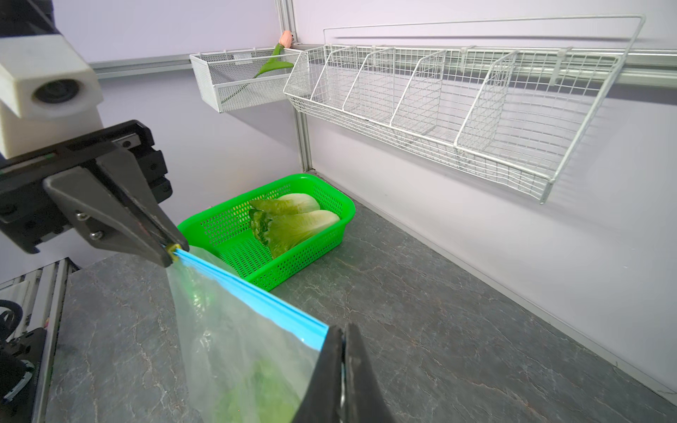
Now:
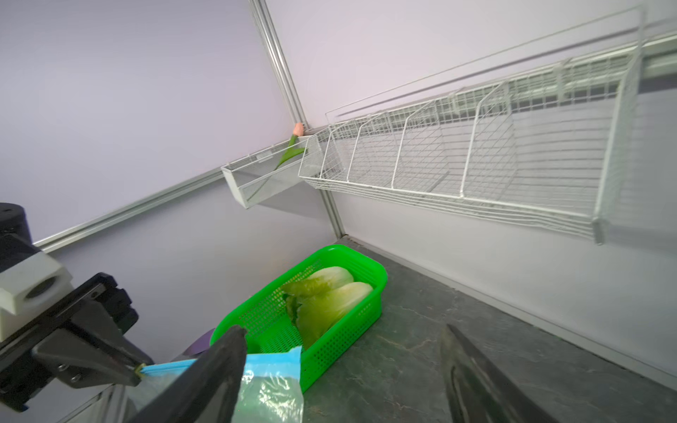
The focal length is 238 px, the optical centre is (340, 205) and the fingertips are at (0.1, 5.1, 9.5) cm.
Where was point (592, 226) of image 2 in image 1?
[546, 186]
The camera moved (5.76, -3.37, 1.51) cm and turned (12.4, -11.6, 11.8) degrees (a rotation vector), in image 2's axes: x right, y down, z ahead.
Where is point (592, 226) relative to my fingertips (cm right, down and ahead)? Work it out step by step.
Same point in image 1: (546, 186)
Lens distortion: small
Without the rotation = (546, 186) rotated by (-12.4, 11.6, -11.8) degrees = (640, 182)
Shift in x = 640 - 592 = 48 px
Pixels from centre = 640 - 340 = 300 px
Depth = (focal length * move right - pixels from centre * move ahead) / shift = (238 * 5.76 - 300 * 1.51) / 48 = (1370.88 - 453) / 48 = 917.88 / 48 = 19.1 cm
Right of the camera: about 20.4 cm
Down from the camera: about 1.6 cm
Offset = (right, down, depth) - fingertips = (20.4, 1.6, 19.1) - (0.1, 5.1, 9.5) = (20.3, -3.5, 9.6) cm
Between the fingers? no
